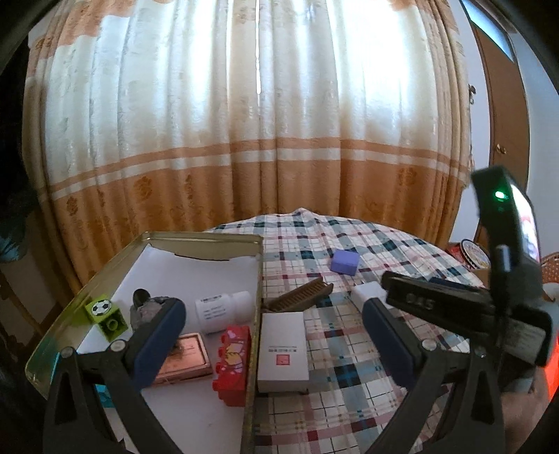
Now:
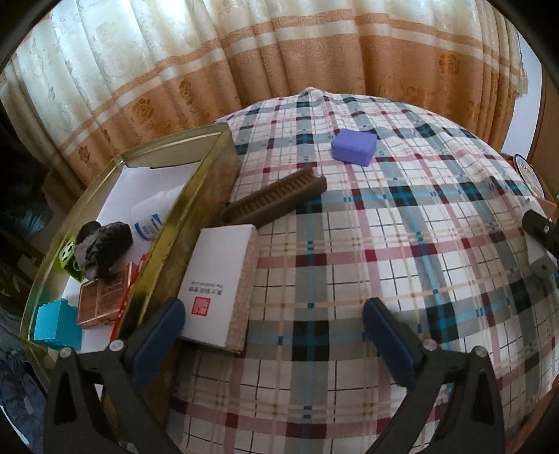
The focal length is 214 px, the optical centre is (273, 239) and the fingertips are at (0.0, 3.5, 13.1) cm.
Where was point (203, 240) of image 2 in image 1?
[267, 320]
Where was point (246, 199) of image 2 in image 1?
[283, 297]
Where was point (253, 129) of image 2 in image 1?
[264, 241]
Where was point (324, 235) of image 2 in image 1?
[338, 319]
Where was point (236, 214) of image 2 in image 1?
[278, 306]
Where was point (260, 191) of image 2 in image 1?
[291, 292]
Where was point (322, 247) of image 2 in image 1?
[339, 326]
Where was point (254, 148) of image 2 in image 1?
[269, 258]
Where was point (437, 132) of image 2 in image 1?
[398, 245]
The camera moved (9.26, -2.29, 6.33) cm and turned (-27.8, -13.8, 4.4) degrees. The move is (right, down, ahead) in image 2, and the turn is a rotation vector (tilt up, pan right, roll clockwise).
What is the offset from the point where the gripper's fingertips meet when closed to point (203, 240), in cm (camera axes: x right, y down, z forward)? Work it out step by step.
Same point in image 1: (267, 320)
Lens distortion: small
Corrected for the turn = (267, 320) rotated by (27.8, 13.8, -4.4) degrees = (321, 211)
Disparity in x = 321 - 203 = 118 px
Pixels from centre = 321 - 273 = 48 px
Depth = (focal length * move right - pixels from centre * move ahead) / disparity = (214 * 9.26 - 48 * 6.33) / 118 = (1981.64 - 303.84) / 118 = 1677.8 / 118 = 14.2 cm
Right of the camera: about -4.8 cm
Down from the camera: about 0.1 cm
Offset = (right, down, depth) - fingertips = (-4.8, 0.1, 14.2) - (0.0, 3.5, 13.1) = (-4.8, -3.4, 1.1) cm
If I closed now, would that point be between the fingertips? no
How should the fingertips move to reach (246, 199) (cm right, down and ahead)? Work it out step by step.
Same point in image 1: (283, 297)
Lens distortion: small
Corrected for the turn = (283, 297) rotated by (27.8, 13.8, -4.4) degrees = (337, 188)
Disparity in x = 337 - 246 = 91 px
Pixels from centre = 337 - 273 = 64 px
Depth = (focal length * move right - pixels from centre * move ahead) / disparity = (214 * 9.26 - 64 * 6.33) / 91 = (1981.64 - 405.12) / 91 = 1576.52 / 91 = 17.3 cm
Right of the camera = (x - centre x) * depth / focal length = (246 - 273) * 17.3 / 214 = -2.2 cm
Down from the camera = (y - centre y) * depth / focal length = (199 - 239) * 17.3 / 214 = -3.2 cm
Offset = (right, down, depth) - fingertips = (-2.2, -3.2, 17.3) - (0.0, 3.5, 13.1) = (-2.2, -6.7, 4.2) cm
If I closed now, would that point be between the fingertips? no
